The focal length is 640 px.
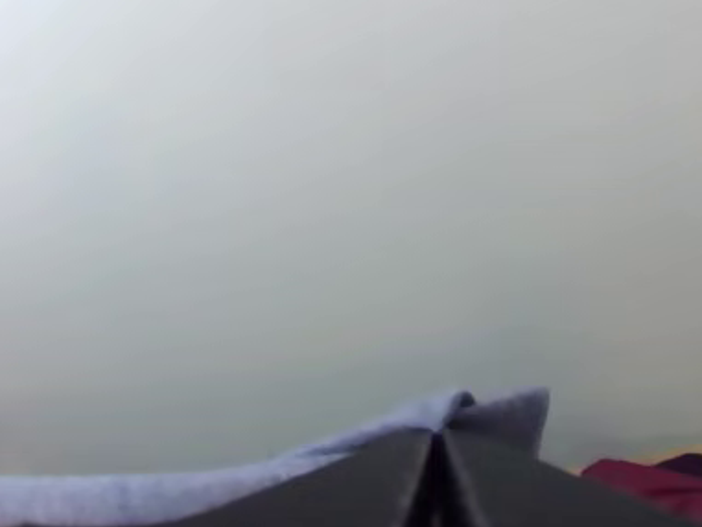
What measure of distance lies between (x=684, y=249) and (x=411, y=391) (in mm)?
372

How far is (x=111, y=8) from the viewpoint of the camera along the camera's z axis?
627 mm

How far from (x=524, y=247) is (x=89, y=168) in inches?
20.10

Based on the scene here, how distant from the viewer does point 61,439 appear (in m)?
0.869

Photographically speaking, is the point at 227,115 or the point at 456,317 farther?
the point at 456,317

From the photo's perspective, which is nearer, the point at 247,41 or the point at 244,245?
the point at 247,41

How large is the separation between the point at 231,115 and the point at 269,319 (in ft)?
0.798

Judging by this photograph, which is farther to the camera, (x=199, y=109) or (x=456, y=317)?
(x=456, y=317)

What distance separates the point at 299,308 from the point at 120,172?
0.866ft

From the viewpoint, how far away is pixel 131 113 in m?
0.669

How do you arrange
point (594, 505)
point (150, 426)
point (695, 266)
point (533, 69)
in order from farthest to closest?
point (150, 426)
point (695, 266)
point (533, 69)
point (594, 505)

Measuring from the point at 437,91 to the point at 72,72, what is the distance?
414 millimetres

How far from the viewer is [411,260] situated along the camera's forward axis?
2.305ft

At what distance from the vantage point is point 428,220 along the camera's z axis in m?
0.682

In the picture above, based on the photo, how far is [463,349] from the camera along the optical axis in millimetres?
738

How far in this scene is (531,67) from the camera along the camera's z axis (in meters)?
0.606

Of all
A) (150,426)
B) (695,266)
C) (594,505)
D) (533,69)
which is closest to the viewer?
(594,505)

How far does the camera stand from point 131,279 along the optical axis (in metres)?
0.747

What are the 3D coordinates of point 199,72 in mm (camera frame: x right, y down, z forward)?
(-165, -202, 645)

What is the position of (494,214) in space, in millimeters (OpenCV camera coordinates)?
(154, -53, 671)

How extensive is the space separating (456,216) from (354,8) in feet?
0.808

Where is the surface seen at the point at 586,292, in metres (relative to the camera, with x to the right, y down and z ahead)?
(0.270, 0.033, 0.694)

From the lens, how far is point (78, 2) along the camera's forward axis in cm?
62.7
